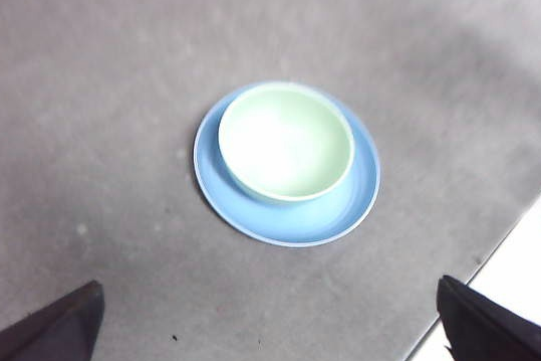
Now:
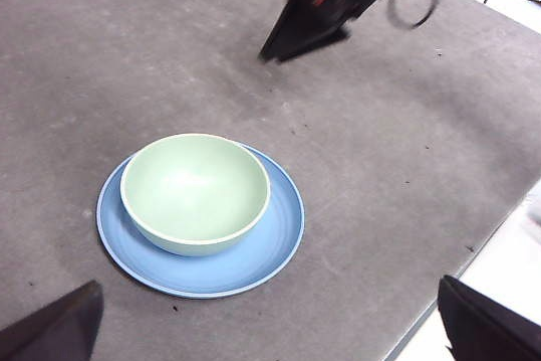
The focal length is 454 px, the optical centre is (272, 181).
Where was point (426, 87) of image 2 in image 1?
[448, 56]
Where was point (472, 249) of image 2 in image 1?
[478, 261]
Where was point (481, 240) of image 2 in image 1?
[489, 250]
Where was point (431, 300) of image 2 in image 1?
[432, 320]
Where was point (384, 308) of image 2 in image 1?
[385, 331]
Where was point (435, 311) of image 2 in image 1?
[435, 332]
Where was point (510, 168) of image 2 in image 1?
[530, 159]
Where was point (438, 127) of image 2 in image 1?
[457, 108]
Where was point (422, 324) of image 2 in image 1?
[421, 348]
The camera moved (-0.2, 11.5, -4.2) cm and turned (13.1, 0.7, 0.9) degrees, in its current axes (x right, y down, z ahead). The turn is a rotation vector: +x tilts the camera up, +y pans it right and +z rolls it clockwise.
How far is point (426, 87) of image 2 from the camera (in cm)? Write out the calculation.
Same point in image 1: (448, 56)
Lens distortion: small
With the camera's turn undone = (448, 56) rotated by (-13.1, -0.7, -0.9) degrees = (434, 161)
Disparity in y = 161 − 87 = 74 px
Pixels from centre = 161 − 181 = -20 px
Depth = (focal length × move down − pixels from centre × move ahead) / disparity = (454 × 11.5 − (-20) × (-4.2)) / 74 = (5221 − 84) / 74 = 5137 / 74 = 69.4 cm
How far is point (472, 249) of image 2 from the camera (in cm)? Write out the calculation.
Same point in image 1: (478, 261)
Lens distortion: small
With the camera's turn undone = (478, 261) rotated by (-13.1, -0.7, -0.9) degrees = (487, 370)
Disparity in y = 370 − 249 = 121 px
Pixels from centre = 370 − 181 = 189 px
Depth = (focal length × move down − pixels from centre × move ahead) / disparity = (454 × 11.5 − 189 × (-4.2)) / 121 = (5221 − (-793.8)) / 121 = 6014.8 / 121 = 49.7 cm
